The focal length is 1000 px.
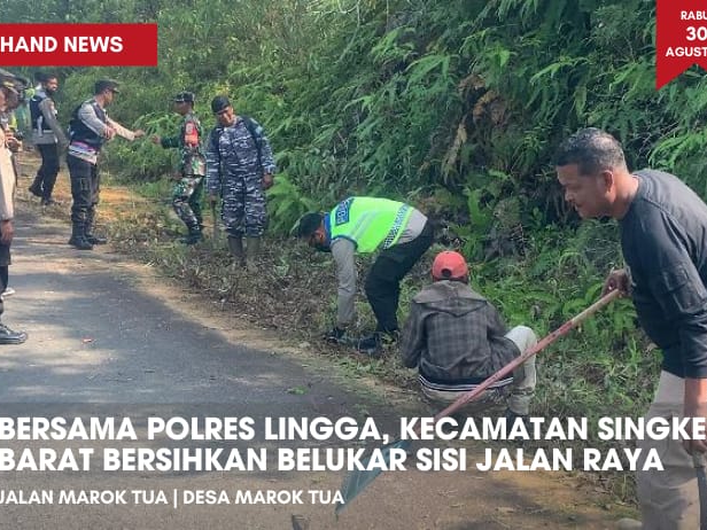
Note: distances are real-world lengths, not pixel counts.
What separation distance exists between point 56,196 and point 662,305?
12.4 metres

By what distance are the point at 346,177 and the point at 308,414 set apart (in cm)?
513

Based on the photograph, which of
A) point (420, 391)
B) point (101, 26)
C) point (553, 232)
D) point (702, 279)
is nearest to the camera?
point (702, 279)

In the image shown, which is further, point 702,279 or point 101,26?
point 101,26

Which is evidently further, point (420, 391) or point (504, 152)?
point (504, 152)

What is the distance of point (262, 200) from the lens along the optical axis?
9973 millimetres

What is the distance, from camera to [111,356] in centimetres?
754

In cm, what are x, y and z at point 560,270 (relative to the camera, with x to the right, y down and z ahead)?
(163, 4, 783)

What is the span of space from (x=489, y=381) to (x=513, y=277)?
9.67 ft

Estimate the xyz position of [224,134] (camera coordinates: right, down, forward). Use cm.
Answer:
(-126, -128, 987)

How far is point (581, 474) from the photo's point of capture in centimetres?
547

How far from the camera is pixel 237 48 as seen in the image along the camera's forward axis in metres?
16.3

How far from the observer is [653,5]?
26.4 ft

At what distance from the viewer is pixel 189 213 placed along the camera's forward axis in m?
11.1

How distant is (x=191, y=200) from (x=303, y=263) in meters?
2.01

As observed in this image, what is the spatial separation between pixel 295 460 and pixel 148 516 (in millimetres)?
995

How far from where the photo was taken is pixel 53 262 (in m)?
10.7

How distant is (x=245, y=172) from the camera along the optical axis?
9885 millimetres

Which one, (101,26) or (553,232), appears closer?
(553,232)

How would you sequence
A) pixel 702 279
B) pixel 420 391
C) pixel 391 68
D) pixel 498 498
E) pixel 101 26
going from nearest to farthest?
pixel 702 279 < pixel 498 498 < pixel 420 391 < pixel 391 68 < pixel 101 26

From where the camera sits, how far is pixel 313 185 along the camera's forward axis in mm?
11381

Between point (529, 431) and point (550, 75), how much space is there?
3652 millimetres

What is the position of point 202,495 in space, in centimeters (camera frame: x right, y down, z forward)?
(-77, 118, 517)
